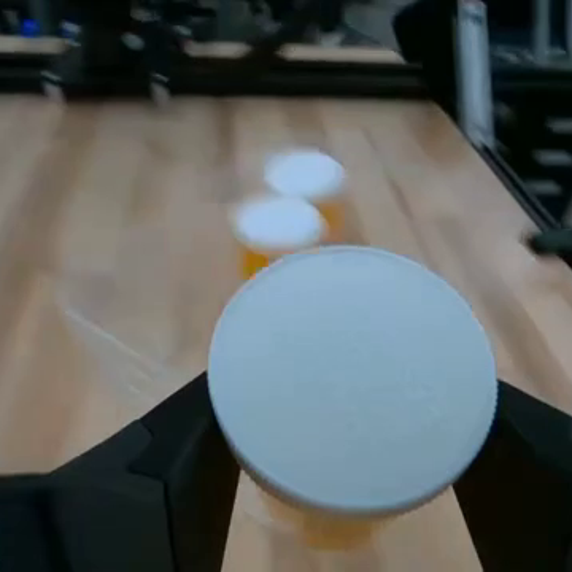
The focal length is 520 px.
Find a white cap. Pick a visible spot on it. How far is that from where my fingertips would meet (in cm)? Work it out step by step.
Where the fingertips would meet: at (345, 381), depth ≈ 11.0 cm
White cap: at (355, 388), depth ≈ 7.9 cm
Forward = object depth - fingertip depth = 7.9 - 11.0 = -3.1 cm
Right of the fingertips ≈ -0.1 cm
Down from the fingertips ≈ -0.4 cm
Straight-line distance = √(forward² + right² + down²) = √((-3.1)² + (-0.1)² + (-0.4)²) = 3.1 cm
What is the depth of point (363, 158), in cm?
48.0
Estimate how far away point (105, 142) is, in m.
0.473
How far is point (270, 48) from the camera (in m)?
0.545
